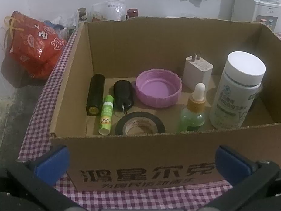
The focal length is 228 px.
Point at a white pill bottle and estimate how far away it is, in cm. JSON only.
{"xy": [238, 91], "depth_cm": 32.4}
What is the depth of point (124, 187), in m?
0.295
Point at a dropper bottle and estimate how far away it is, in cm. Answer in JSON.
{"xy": [193, 113], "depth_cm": 33.3}
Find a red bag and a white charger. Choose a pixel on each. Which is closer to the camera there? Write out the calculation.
Red bag: pixel (34, 45), depth ≈ 95.8 cm
White charger: pixel (198, 71), depth ≈ 42.6 cm
Comparison: 42.6 < 95.8
Closer to the camera: white charger
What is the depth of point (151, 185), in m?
0.295
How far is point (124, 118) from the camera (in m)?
0.408
